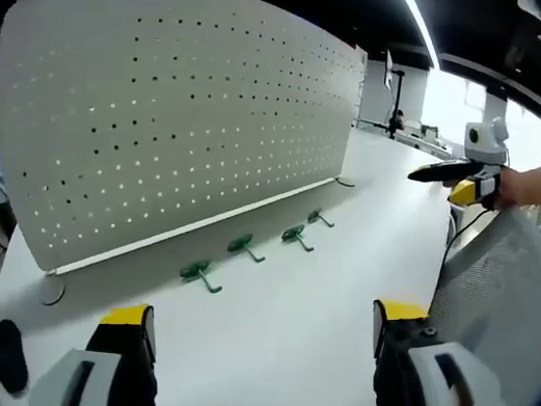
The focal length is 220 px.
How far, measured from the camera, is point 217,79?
0.26m

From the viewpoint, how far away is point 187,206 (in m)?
0.32

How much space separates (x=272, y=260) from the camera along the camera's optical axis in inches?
11.95

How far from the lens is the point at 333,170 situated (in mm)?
589

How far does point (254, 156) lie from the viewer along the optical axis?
0.37 meters

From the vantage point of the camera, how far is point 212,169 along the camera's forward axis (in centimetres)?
32.2

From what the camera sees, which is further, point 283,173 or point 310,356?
point 283,173

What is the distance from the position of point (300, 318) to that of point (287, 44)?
0.41 metres

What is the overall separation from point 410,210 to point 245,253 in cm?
45.1

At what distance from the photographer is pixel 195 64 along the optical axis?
0.749 feet

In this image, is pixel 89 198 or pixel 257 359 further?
pixel 89 198

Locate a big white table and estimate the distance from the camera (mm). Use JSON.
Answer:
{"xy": [271, 314], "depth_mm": 224}

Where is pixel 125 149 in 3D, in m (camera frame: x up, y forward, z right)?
(0.065, 0.216, -0.174)

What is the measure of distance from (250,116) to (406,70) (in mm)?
5911

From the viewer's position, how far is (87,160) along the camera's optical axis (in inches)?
7.31

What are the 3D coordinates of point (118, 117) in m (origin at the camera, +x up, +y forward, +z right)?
(0.098, 0.194, -0.173)

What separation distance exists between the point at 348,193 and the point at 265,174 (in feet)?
0.81

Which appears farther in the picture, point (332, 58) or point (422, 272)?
point (332, 58)

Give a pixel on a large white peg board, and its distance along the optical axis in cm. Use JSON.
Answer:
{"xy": [177, 116], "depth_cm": 24.7}
